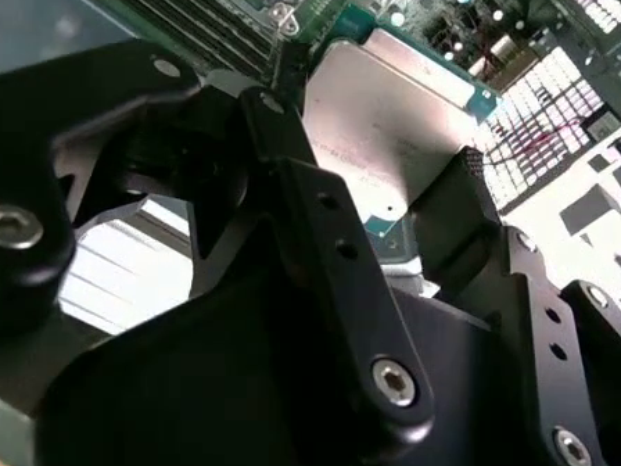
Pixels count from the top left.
Operator: Estimate the true distance between the cpu @ (x=398, y=118) and pixel (x=539, y=273). Roughly is fine. Tell me briefly.
Robot: Between the cpu @ (x=398, y=118) and pixel (x=539, y=273), the distance is 5 centimeters.
Operator: Pixel (x=146, y=269): more than 30 centimeters from the lens or not? Return a boolean.
Robot: True
Operator: Could you work out the distance between pixel (x=483, y=296) and pixel (x=563, y=235)? Roughly is fine. Tell me briefly.
Robot: The vector from pixel (x=483, y=296) to pixel (x=563, y=235) has a length of 39 centimeters.
Operator: Estimate the real-world distance between pixel (x=588, y=297) and pixel (x=118, y=190). Roughly is fine. Tell me briefly.
Robot: Between pixel (x=588, y=297) and pixel (x=118, y=190), the distance is 10 centimeters.
